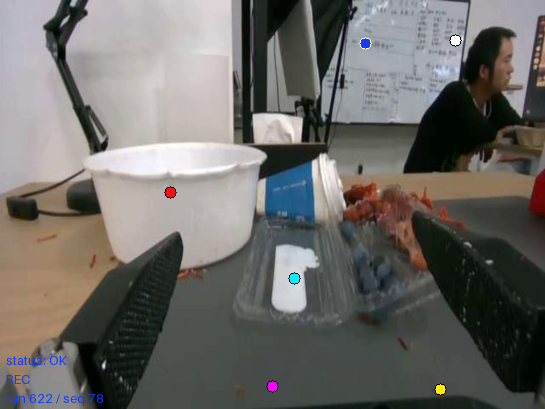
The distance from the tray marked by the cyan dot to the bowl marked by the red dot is 0.149 meters.
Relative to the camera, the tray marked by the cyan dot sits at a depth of 0.307 meters.
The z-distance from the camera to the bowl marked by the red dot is 0.280 meters.
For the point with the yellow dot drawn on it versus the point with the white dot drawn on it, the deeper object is the point with the white dot drawn on it.
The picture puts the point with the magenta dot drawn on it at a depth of 0.190 meters.
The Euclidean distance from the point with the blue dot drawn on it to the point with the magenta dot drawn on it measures 2.781 meters.
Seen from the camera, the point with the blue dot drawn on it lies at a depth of 2.531 meters.
